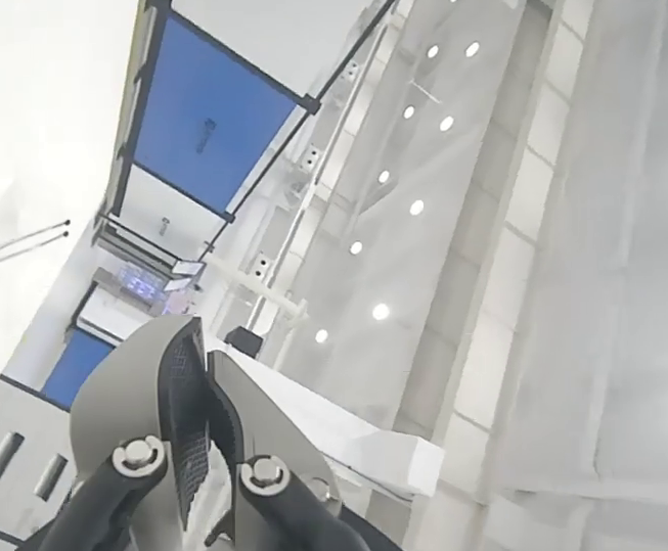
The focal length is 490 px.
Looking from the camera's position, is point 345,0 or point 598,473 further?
point 598,473

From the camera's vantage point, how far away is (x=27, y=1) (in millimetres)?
255

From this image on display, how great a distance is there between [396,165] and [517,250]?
2.171 meters

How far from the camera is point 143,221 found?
3602 mm

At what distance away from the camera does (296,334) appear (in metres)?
6.123

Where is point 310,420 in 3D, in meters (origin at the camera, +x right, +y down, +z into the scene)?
(-0.211, 1.437, 4.509)

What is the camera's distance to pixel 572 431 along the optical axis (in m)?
4.472

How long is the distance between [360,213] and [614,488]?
4.220 meters

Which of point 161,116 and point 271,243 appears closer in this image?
point 161,116

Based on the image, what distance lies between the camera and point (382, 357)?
5456 mm

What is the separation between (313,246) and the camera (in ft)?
21.485

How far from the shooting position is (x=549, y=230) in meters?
5.605

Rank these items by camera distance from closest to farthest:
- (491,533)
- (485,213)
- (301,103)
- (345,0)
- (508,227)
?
(345,0)
(301,103)
(491,533)
(508,227)
(485,213)

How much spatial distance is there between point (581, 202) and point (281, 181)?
3.298 m

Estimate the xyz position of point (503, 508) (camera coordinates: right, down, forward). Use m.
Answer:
(1.483, 2.090, 4.366)

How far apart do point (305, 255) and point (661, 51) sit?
12.789ft

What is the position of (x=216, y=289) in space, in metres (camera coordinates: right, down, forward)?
(-1.489, 0.166, 5.817)

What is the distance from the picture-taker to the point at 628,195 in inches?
204.55

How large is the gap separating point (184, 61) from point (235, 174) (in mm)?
713

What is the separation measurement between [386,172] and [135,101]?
4.534 metres

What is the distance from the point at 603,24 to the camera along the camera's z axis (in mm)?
6245

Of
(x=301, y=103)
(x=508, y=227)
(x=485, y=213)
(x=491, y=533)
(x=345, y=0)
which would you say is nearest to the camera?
(x=345, y=0)

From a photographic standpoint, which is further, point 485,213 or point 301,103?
point 485,213
